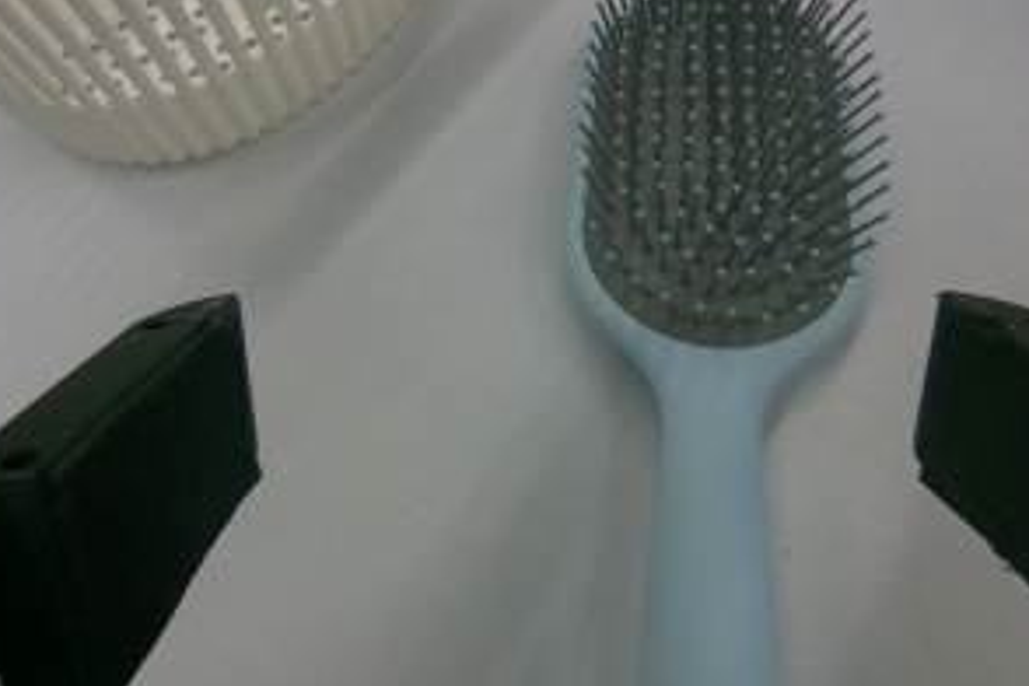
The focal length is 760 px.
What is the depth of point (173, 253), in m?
0.212
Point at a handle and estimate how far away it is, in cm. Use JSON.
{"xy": [712, 610], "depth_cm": 14.5}
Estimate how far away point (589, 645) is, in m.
0.162
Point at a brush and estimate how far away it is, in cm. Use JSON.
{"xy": [729, 176], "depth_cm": 17.4}
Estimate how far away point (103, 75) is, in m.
0.177
